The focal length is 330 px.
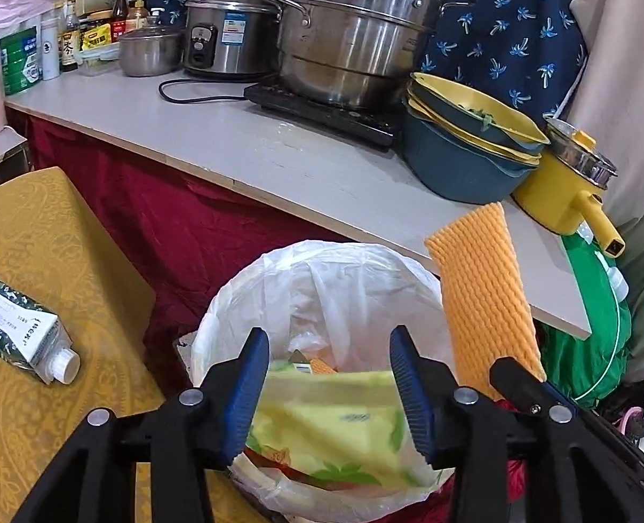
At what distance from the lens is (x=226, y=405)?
0.079 metres

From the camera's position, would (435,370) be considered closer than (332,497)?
Yes

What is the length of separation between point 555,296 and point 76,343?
0.528 m

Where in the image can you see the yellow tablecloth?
(6, 434)

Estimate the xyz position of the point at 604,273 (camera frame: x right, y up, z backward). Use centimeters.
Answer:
(60.4, -3.4, -50.9)

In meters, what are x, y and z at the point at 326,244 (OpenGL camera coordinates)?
(0.005, 0.018, -0.337)

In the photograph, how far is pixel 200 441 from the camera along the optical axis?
6.7 centimetres

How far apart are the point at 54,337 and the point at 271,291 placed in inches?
8.12

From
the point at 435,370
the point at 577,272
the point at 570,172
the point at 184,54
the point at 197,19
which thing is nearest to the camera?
the point at 435,370

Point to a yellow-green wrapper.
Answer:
(336, 428)

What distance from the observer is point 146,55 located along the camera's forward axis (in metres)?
0.599

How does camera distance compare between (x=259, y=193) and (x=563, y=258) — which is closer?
(x=259, y=193)

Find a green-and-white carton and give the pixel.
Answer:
(20, 335)

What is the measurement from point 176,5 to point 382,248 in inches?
45.62

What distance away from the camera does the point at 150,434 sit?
68 millimetres

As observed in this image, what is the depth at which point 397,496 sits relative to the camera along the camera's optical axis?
0.173 meters

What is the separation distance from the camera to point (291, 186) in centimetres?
38.6

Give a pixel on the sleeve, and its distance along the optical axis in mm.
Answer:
[484, 294], 182 mm

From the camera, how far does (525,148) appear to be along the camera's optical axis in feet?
1.184

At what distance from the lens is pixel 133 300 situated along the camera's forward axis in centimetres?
61.3

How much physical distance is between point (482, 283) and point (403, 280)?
0.484 ft
